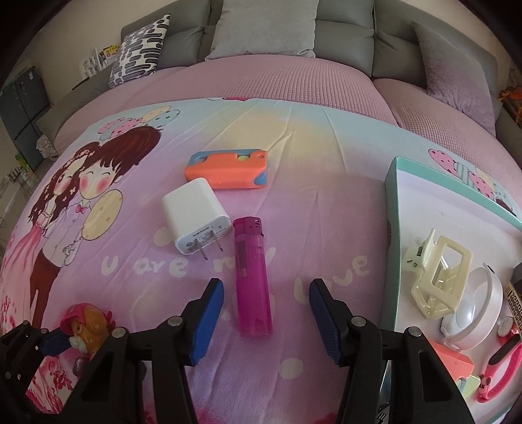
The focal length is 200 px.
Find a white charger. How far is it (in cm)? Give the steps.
Position in the image: (195, 212)
Opposite edges: (172, 235), (222, 206)
Apparent size = sqrt((222 - 172)^2 + (235 - 206)^2) = 58 px
Physical size: about 3.9 cm
Depth = focal length * physical size / apparent size = 200 * 3.9 / 58 = 13.4 cm
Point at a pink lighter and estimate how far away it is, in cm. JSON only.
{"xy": [253, 277], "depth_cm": 11.9}
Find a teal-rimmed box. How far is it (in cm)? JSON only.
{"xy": [391, 228], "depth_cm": 12.1}
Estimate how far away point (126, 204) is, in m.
0.166
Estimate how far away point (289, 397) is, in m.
0.085
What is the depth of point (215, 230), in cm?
13.6
